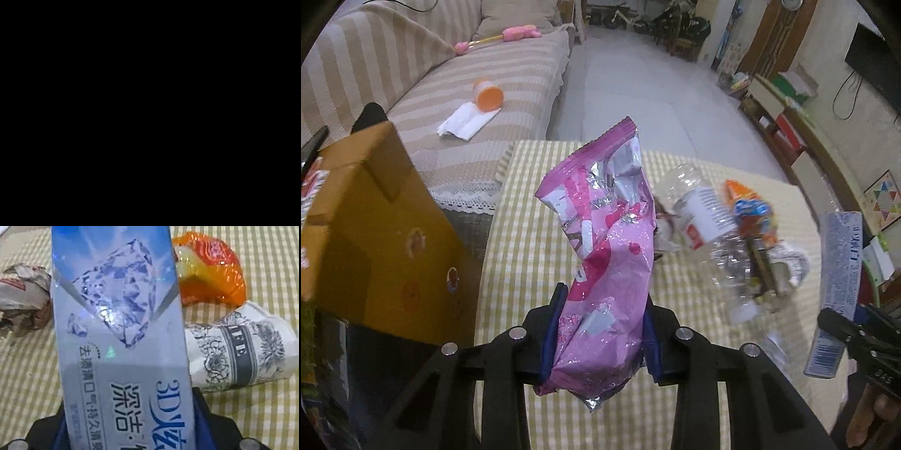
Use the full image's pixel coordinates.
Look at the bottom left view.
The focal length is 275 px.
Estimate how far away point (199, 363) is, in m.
0.172
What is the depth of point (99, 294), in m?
0.098
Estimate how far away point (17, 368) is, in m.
0.258
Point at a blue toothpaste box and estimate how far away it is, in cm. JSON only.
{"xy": [122, 349], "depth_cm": 9.8}
